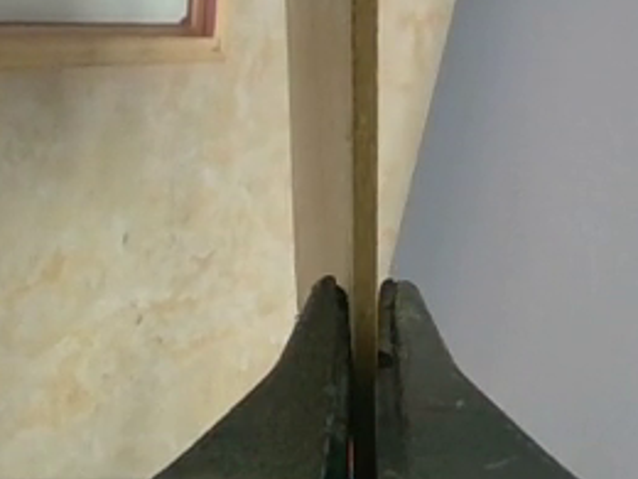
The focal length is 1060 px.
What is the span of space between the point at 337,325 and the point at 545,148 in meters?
0.886

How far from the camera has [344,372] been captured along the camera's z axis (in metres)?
0.110

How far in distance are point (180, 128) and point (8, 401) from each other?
0.189m

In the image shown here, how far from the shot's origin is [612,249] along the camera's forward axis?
0.938 metres

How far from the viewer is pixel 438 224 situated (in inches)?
39.96

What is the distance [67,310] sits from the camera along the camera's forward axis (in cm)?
59.7

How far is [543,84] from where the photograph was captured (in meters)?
0.990

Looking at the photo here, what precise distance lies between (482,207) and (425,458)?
924 millimetres

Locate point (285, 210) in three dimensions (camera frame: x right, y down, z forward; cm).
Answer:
(-2.3, -2.2, 78.1)

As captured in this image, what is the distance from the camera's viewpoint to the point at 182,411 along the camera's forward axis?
0.718 meters

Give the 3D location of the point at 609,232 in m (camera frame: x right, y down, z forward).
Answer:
(0.261, -0.007, 0.942)

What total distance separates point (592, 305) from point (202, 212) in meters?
0.409

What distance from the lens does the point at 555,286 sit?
95.5cm

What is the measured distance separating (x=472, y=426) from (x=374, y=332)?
0.085 ft

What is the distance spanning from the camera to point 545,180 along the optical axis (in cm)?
97.4

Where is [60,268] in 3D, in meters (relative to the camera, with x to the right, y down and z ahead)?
(-0.139, 0.015, 0.585)

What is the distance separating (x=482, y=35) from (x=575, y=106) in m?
0.122

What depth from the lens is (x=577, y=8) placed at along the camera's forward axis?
987 millimetres
